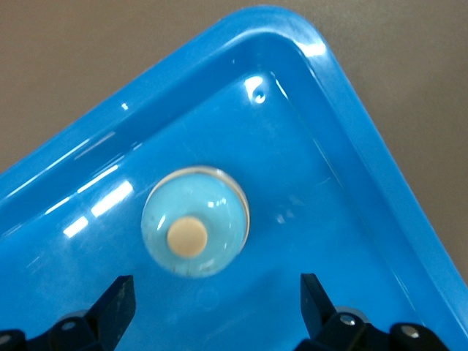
Query: Sideways and up-down adjustment to point the claw at the beige button seen at x=187, y=235? Reply in plain English.
Result: Jog 0.01 metres to the left and 0.03 metres up.
Query: What's the depth to the beige button seen at x=187, y=235? Reply in plain English.
Result: It's roughly 0.14 metres from the lens.
